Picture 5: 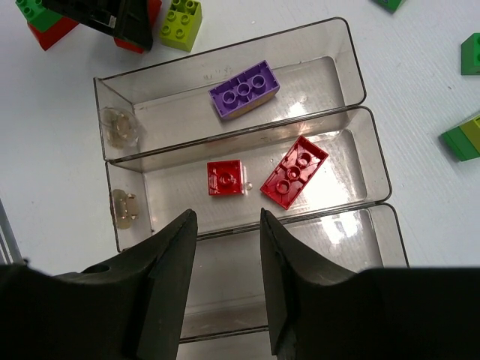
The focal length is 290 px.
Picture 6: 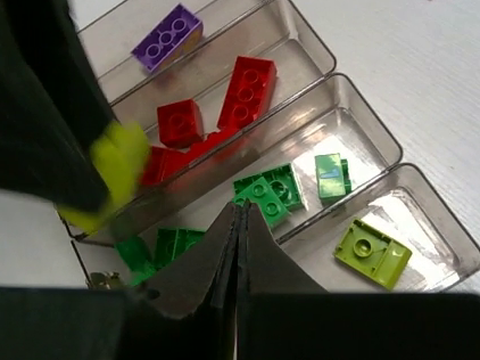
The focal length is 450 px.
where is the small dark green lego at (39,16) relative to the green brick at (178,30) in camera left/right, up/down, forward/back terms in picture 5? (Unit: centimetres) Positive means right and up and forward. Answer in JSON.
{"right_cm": -15.3, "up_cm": 2.0, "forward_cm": 1.0}
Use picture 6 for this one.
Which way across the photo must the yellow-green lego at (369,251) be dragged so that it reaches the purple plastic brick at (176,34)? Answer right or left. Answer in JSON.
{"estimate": "left"}
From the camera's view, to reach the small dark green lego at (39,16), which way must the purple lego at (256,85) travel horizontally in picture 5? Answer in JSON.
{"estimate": "left"}
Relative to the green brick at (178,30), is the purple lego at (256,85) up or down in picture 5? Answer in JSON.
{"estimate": "down"}
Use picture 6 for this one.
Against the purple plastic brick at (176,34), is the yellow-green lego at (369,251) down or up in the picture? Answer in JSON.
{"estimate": "down"}
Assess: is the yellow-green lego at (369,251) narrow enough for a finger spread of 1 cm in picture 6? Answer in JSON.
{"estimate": false}
